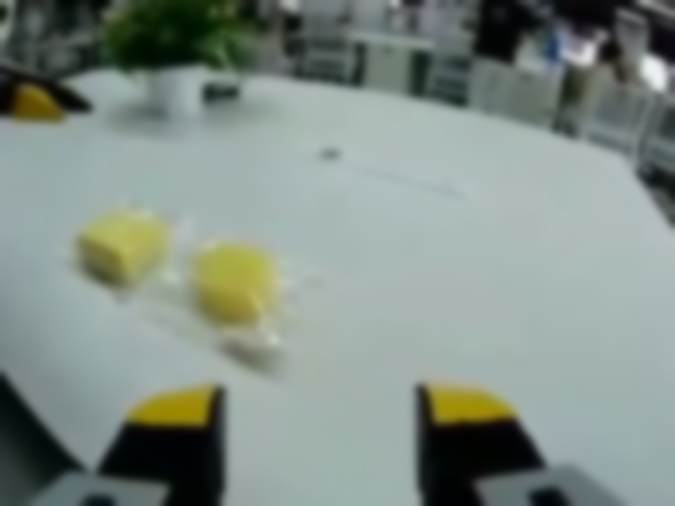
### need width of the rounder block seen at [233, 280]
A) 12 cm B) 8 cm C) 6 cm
B

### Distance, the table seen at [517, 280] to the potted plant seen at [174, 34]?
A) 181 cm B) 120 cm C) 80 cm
C

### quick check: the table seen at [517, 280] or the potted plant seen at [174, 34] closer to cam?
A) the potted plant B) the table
B

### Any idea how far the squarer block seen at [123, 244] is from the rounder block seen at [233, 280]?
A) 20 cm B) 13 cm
B

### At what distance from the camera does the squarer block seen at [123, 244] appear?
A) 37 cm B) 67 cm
A

